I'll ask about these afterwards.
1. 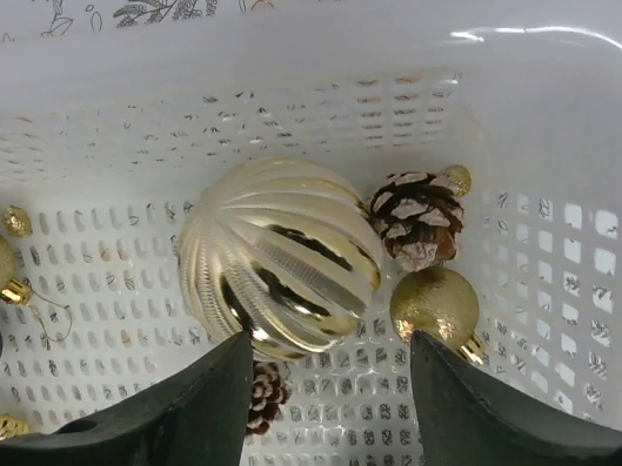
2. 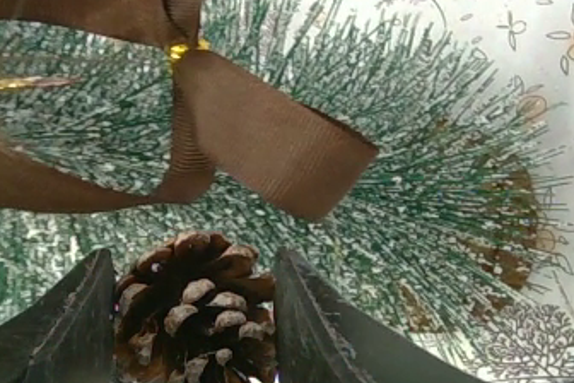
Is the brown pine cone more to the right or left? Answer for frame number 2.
left
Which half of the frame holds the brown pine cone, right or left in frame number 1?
right
